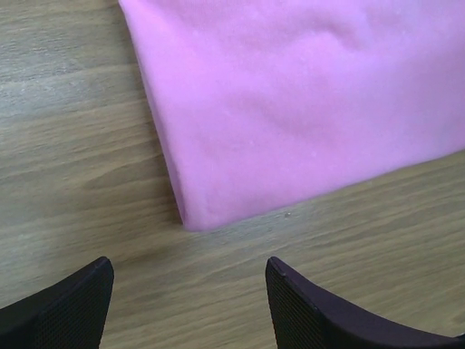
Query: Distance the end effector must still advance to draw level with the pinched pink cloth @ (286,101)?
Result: Around 8.9cm.
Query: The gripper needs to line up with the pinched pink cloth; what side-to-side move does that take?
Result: 5.2cm to the right.
